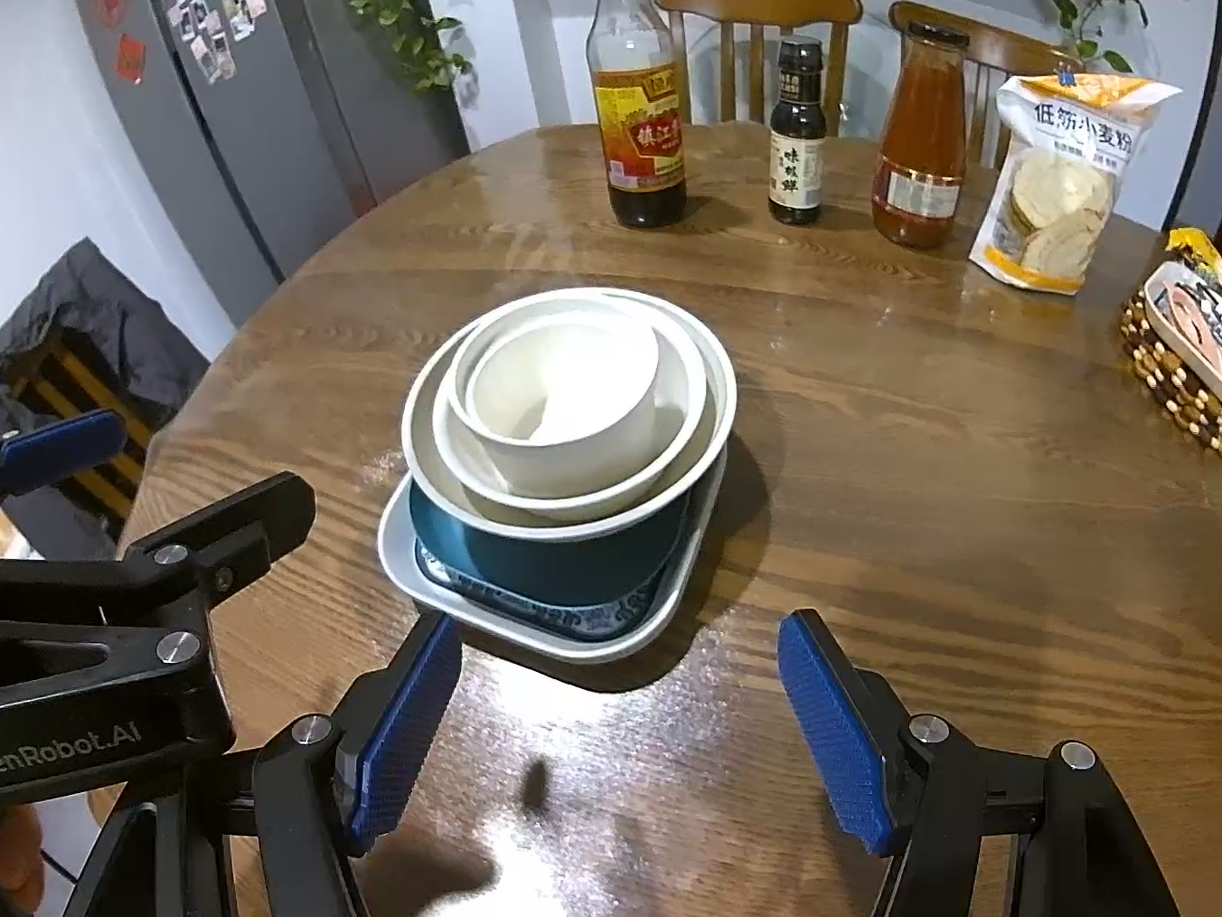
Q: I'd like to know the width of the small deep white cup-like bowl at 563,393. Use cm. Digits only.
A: 7.5
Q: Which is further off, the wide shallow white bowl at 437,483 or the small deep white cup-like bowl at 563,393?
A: small deep white cup-like bowl
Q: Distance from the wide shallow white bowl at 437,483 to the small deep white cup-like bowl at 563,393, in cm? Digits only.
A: 7.1
